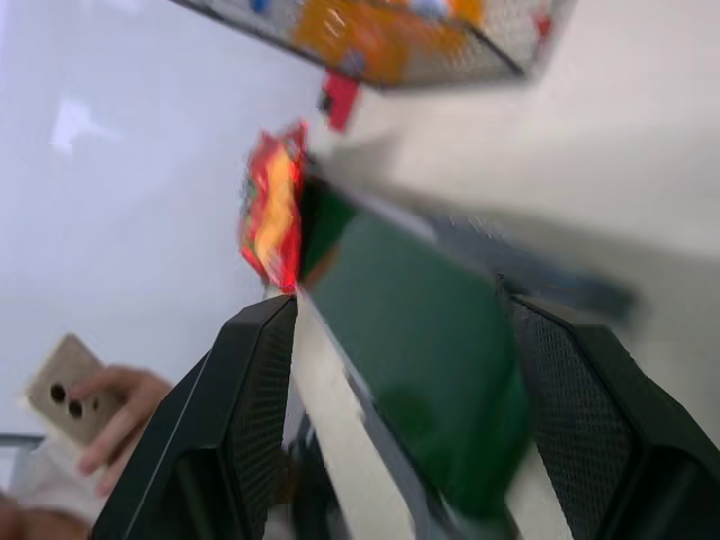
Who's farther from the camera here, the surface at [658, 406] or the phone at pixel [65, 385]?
Looks like the phone at pixel [65, 385].
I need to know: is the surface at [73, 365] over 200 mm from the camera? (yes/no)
Yes.
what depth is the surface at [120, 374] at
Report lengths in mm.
361 mm, roughly.
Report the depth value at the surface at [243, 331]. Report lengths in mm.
78 mm from the camera.
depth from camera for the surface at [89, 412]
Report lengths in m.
Its depth is about 0.339 m.
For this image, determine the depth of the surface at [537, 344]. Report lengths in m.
Estimated at 0.088 m.
